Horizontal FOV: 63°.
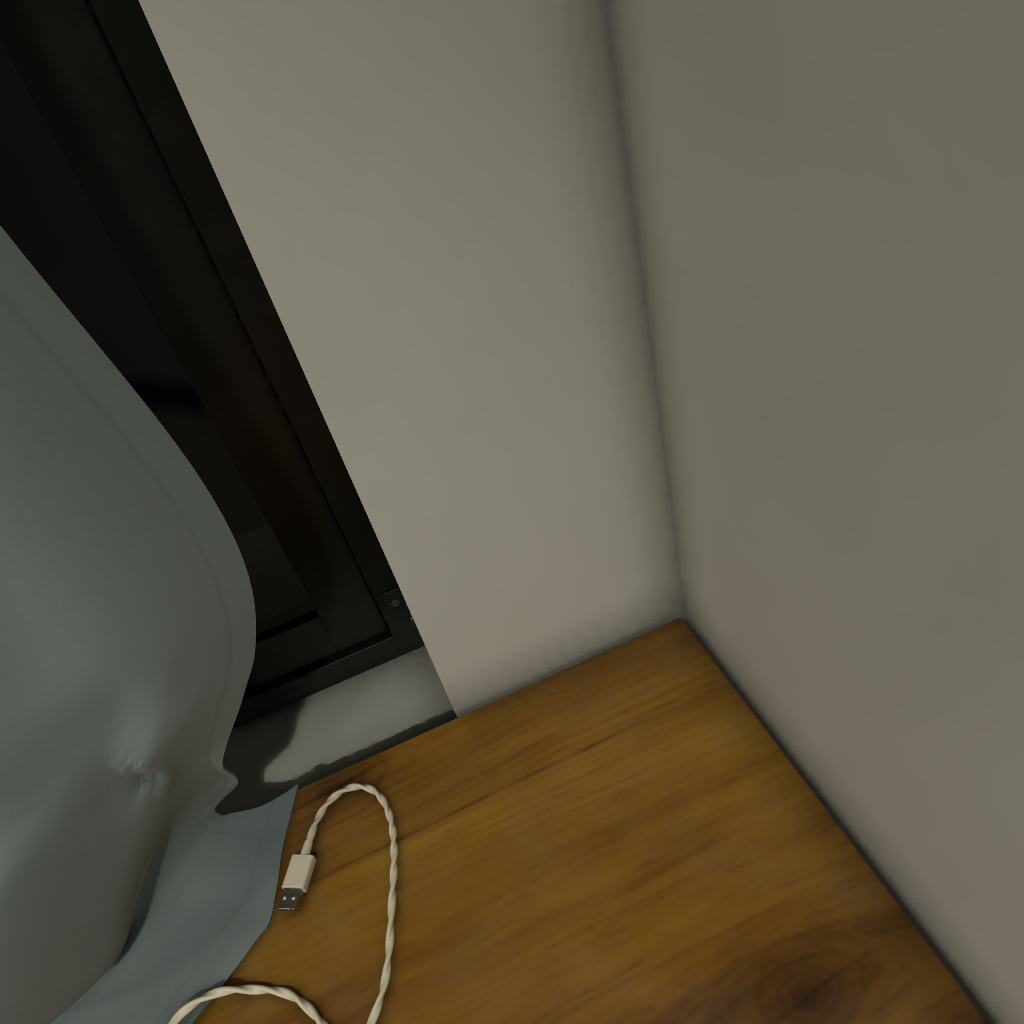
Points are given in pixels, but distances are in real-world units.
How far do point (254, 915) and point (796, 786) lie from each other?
0.34 m

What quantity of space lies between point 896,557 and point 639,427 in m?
0.21

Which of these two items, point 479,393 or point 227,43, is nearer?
point 227,43

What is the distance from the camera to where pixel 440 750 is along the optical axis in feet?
1.88

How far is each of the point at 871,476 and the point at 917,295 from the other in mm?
82

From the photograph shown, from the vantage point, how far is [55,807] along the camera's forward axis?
1.343 ft

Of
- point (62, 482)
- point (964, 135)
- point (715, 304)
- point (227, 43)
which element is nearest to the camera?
point (964, 135)

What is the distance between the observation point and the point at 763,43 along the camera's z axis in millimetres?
272

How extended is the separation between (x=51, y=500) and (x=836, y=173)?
32.1cm

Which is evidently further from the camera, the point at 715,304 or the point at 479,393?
the point at 479,393

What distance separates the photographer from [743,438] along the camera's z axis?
404 mm

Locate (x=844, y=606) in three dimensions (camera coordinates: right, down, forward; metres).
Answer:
(0.149, 0.042, 0.374)

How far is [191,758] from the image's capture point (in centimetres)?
47.0

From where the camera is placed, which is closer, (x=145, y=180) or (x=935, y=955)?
(x=935, y=955)

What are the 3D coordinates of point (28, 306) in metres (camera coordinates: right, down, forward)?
(-0.184, -0.078, 0.317)

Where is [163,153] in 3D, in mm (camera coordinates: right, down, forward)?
(-188, -193, 449)

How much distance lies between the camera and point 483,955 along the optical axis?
466mm

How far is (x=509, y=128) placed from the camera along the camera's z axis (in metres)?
0.38

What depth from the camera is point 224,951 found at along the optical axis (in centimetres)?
49.7

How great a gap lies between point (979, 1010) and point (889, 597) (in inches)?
9.25

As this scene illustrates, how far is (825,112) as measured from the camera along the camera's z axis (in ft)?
0.84

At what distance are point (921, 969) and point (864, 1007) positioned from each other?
0.04 meters

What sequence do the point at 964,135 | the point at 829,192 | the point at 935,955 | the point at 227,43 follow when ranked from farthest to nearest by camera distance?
the point at 935,955
the point at 227,43
the point at 829,192
the point at 964,135
